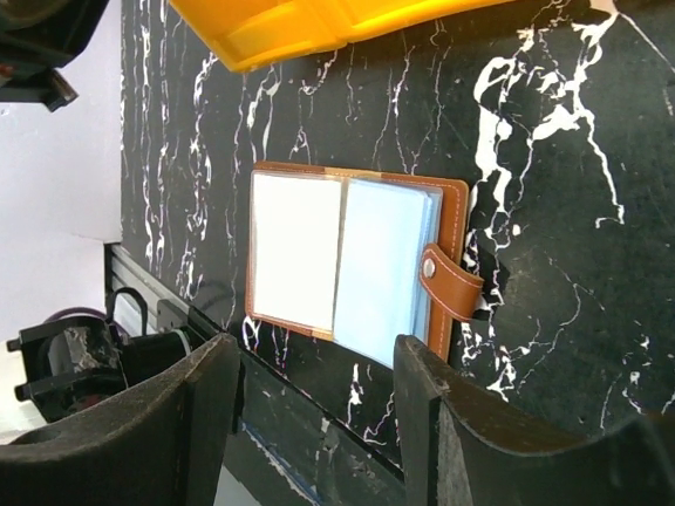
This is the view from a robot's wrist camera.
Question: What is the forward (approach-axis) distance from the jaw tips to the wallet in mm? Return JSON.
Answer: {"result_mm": 99}

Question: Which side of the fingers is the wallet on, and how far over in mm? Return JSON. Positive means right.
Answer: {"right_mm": 21}

